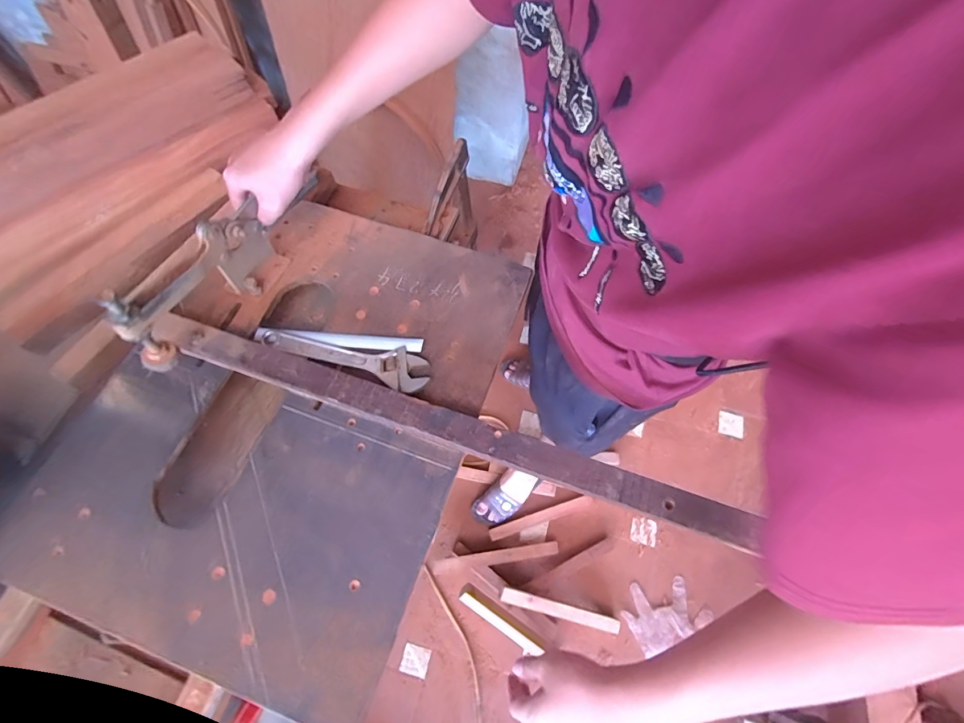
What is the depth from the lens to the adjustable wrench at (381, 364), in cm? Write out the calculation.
Edge pixels: (257, 329), (424, 386)
Actual size across the line of sight ≈ 19.8 cm
Apparent size = √((424 - 257)² + (386 - 329)²) = 176 px
Focal length ≈ 420 px
Depth = focal length · actual size / apparent size = 420 · 19.8 / 176 = 47.2 cm
